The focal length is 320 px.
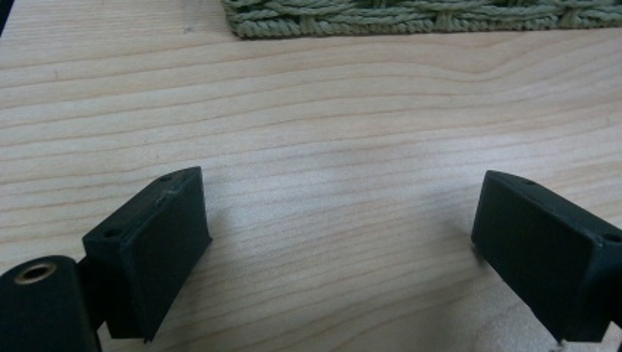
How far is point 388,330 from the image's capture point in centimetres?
8.8

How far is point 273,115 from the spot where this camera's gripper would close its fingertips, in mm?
39

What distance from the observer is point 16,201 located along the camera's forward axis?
10.3 cm

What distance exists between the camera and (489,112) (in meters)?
0.12

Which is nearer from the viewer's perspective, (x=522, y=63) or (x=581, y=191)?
(x=581, y=191)

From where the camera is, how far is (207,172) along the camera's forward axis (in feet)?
0.36

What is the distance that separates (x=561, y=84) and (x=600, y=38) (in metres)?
0.04

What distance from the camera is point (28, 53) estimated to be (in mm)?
134

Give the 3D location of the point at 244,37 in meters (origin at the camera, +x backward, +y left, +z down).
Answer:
(-0.138, 0.029, -0.060)

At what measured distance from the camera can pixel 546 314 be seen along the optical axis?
2.65 inches

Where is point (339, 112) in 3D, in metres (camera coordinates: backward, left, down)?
(-0.120, -0.011, -0.024)

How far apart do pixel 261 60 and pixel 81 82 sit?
7.2cm

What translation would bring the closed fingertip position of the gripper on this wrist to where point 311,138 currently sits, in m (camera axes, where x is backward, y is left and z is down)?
(-0.001, 0.009, -0.021)

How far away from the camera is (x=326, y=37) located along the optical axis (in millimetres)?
137

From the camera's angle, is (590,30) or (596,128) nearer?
(596,128)

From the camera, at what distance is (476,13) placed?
132 millimetres

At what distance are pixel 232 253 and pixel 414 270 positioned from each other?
5.5 cm

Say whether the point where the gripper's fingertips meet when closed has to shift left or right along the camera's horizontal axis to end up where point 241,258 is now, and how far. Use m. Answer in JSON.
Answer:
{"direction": "left", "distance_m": 0.031}

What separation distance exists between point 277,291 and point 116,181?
0.216 feet

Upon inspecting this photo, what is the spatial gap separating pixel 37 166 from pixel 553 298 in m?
0.15

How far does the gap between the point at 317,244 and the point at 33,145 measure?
10.7 cm

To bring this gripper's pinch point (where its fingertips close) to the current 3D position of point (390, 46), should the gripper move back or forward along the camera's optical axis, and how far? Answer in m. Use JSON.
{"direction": "forward", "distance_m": 0.022}

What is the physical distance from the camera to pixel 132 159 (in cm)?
11.1

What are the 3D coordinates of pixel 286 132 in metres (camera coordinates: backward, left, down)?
(-0.116, 0.009, -0.016)
